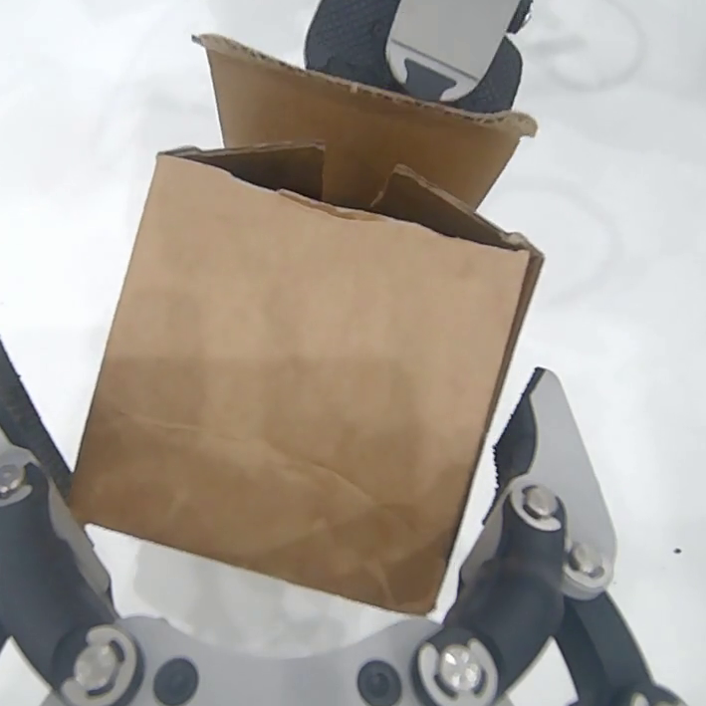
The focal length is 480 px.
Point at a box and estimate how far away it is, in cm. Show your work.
Position in the image: (308, 355)
Edge pixels: (119, 299), (492, 410)
Apparent span = √((492 − 119)² + (410 − 299)²) = 389 px
Physical span ≈ 8.0 cm
Depth = focal length × physical span / apparent span = 480 × 8.0 / 389 = 9.9 cm
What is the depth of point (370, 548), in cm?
9.5
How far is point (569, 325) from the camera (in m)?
0.194
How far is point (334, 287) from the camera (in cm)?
9.7
